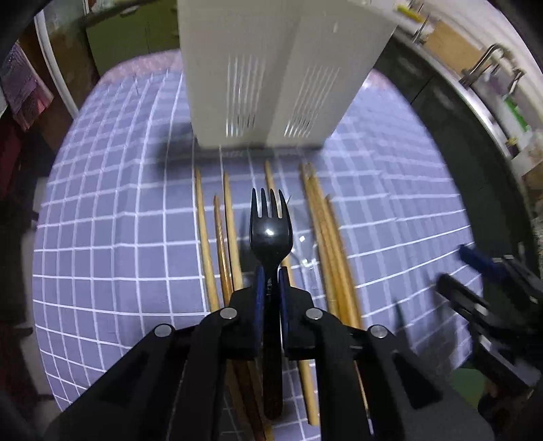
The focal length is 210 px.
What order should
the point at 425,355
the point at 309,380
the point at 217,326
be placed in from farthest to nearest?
the point at 425,355
the point at 309,380
the point at 217,326

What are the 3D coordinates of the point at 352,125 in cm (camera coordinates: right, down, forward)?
(10.9, -12.8, 24.0)

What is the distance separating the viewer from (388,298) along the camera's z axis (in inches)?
6.55

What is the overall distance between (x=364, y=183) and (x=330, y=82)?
0.116 metres

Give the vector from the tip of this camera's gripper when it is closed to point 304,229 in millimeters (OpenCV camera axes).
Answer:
(30, -29, 46)

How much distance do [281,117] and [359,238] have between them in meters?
0.130

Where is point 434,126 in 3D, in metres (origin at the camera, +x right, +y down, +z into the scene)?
(0.589, -0.343, 0.510)

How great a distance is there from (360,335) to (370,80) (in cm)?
44.8

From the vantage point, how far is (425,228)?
0.670 feet

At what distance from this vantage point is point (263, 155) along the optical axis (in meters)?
0.196

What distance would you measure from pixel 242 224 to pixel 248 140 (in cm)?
8.2

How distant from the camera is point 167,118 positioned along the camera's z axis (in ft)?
0.646

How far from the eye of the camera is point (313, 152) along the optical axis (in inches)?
8.22

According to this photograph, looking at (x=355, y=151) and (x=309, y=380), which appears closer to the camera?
(x=309, y=380)

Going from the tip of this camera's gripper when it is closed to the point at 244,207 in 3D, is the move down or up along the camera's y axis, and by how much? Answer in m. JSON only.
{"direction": "up", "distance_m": 0.048}

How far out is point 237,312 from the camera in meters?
0.076

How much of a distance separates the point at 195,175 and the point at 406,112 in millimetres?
391

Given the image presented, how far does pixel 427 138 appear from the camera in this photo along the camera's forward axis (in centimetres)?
28.2

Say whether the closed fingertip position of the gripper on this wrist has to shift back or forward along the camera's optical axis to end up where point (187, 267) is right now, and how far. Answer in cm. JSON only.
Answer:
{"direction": "forward", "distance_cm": 1.9}

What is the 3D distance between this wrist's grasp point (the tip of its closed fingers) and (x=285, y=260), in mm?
35

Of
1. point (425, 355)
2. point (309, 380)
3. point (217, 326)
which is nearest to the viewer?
point (217, 326)

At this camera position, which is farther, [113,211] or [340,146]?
[340,146]

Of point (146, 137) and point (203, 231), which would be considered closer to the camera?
point (203, 231)

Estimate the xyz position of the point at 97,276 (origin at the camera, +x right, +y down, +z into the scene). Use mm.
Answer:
(-149, 47, 130)

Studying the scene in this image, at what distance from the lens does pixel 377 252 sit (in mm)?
181

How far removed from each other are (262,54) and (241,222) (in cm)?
12.8

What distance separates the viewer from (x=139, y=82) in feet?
0.715
